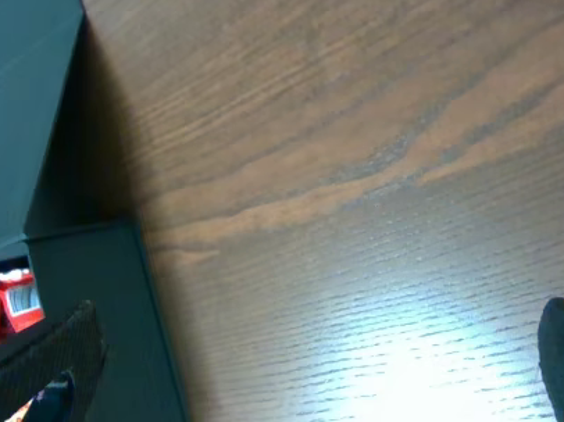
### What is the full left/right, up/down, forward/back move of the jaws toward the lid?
0.268 meters left, 0.013 meters up and 0.330 meters forward from the fingertips.

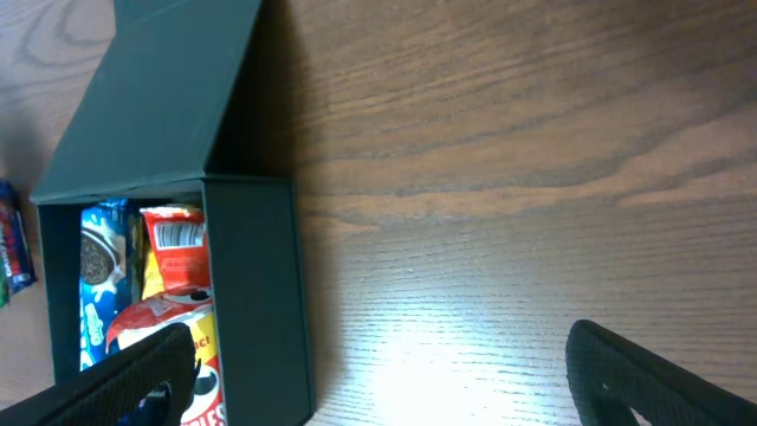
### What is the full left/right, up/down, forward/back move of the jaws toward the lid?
0.166 meters left, 0.006 meters up and 0.188 meters forward from the fingertips.

